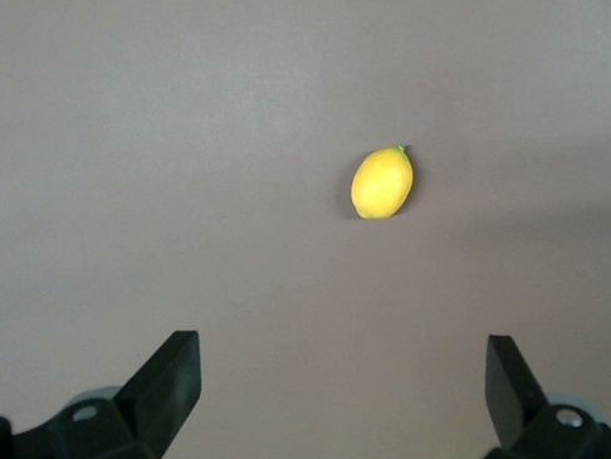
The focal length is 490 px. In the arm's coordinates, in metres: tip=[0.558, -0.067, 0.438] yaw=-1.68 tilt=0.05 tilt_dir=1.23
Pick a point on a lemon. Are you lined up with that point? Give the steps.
Lemon: at (381, 184)
Going straight down, the gripper lands at: (383, 204)
Error right in the picture ≈ -0.003 m
Error up in the picture ≈ 0.023 m
Picture right, in the arm's axes = (cos(yaw), sin(yaw)) = (cos(-1.68), sin(-1.68)) = (-0.109, -0.994)
Picture up, in the arm's axes = (-sin(yaw), cos(yaw)) = (0.994, -0.109)
Move = error right × picture right + error up × picture up = -0.003 × (-0.109, -0.994) + 0.023 × (0.994, -0.109) = (0.023, 0.000) m
Goal = tip + move = (0.558, -0.067) + (0.023, 0.000) = (0.581, -0.067) m
Length of the move = √(0.023² + 0.000²) = 0.023 m
Lined up (within 0.02 m)? 0.023 ≥ 0.02, so no
